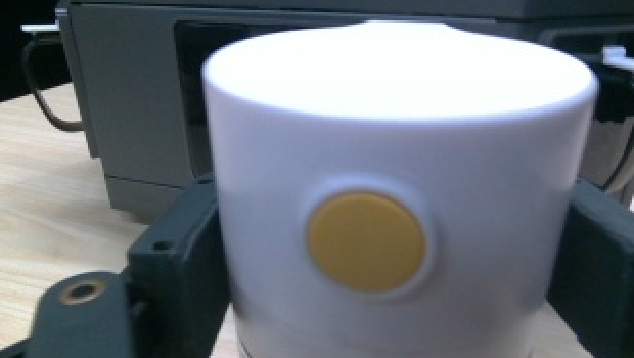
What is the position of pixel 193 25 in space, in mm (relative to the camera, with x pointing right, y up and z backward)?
(-58, 73, -213)

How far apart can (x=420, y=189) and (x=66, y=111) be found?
1.762 feet

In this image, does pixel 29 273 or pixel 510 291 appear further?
pixel 29 273

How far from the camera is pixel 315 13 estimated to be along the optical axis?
0.18 meters

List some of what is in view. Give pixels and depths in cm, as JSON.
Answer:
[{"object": "jar", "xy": [399, 232], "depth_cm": 5.9}]

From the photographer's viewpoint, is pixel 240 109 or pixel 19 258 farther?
pixel 19 258

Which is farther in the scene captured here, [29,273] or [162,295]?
[29,273]

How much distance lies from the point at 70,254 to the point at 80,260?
0.035ft

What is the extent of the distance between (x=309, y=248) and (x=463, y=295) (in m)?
0.02

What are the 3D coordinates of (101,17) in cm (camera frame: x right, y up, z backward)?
(-10.8, 8.1, -22.7)

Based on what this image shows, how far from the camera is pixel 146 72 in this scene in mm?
234

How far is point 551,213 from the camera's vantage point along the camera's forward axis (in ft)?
0.21

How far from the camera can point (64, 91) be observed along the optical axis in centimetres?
57.5

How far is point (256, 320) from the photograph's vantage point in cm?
7.8

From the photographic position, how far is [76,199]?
323mm

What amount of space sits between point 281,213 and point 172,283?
0.02 meters

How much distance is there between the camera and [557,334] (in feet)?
0.64

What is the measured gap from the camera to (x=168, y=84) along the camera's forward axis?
0.767 ft
